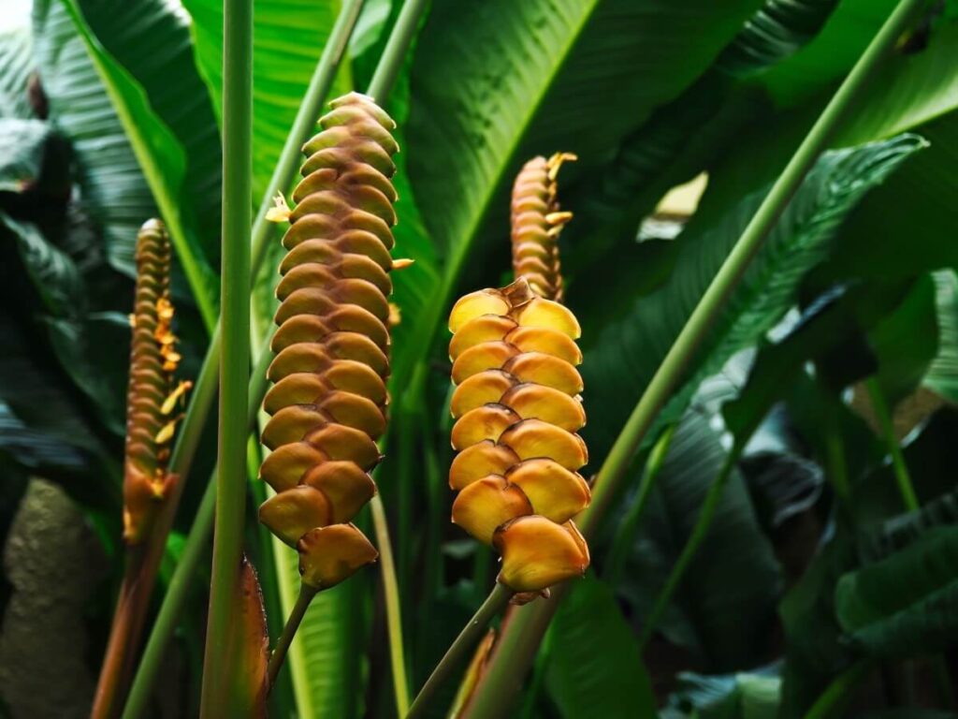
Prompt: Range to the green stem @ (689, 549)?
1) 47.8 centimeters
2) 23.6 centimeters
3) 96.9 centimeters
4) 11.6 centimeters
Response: 3) 96.9 centimeters

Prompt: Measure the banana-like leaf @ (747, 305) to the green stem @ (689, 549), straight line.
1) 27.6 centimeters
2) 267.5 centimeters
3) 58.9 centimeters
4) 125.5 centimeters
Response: 1) 27.6 centimeters

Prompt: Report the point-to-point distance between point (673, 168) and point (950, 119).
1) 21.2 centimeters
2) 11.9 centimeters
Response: 1) 21.2 centimeters

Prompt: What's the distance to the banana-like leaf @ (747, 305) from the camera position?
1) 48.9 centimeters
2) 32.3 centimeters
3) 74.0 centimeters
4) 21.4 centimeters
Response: 3) 74.0 centimeters

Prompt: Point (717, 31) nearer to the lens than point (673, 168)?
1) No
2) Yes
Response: 2) Yes

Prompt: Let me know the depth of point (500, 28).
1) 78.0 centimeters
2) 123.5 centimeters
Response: 1) 78.0 centimeters

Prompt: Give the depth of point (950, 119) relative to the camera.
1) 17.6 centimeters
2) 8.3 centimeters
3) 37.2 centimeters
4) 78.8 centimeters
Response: 4) 78.8 centimeters

